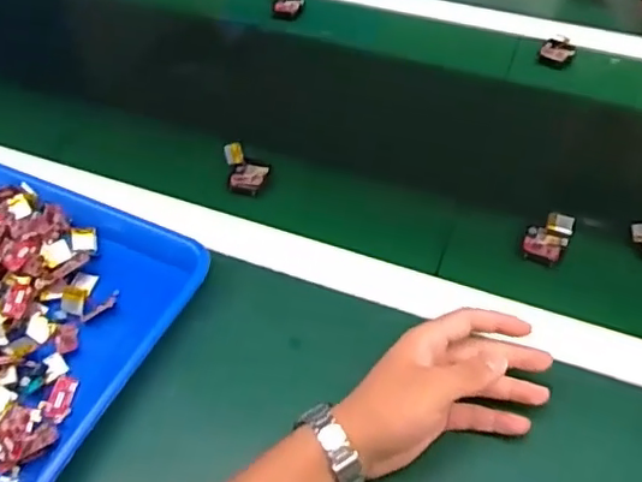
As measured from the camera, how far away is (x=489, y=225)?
0.617 metres

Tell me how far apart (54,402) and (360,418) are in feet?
0.741

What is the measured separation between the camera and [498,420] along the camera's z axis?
47.4 centimetres

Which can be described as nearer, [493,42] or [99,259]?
[99,259]

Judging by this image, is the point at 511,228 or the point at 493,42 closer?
the point at 511,228

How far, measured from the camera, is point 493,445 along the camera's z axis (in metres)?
0.484

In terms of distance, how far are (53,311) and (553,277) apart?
0.410 meters

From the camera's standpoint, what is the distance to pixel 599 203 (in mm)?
1253

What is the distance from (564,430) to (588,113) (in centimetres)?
87.1

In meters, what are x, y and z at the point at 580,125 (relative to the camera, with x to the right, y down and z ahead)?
(0.476, -0.214, 1.212)

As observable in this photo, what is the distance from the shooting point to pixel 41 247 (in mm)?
568

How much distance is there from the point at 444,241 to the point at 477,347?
0.492 ft

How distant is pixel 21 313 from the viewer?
0.543 metres

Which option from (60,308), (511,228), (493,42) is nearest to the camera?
(60,308)

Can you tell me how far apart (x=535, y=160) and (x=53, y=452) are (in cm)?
101.2

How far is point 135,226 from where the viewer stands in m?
0.594

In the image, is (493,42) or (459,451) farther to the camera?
(493,42)

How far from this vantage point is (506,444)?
0.483 metres

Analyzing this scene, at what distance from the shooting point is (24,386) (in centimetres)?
51.1

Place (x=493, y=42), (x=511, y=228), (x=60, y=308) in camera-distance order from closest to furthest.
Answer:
(x=60, y=308) < (x=511, y=228) < (x=493, y=42)

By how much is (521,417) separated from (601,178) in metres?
0.888

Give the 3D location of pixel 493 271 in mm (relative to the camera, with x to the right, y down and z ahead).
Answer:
(148, 23, 580)

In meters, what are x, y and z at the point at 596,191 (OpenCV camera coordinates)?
(0.516, -0.096, 1.247)
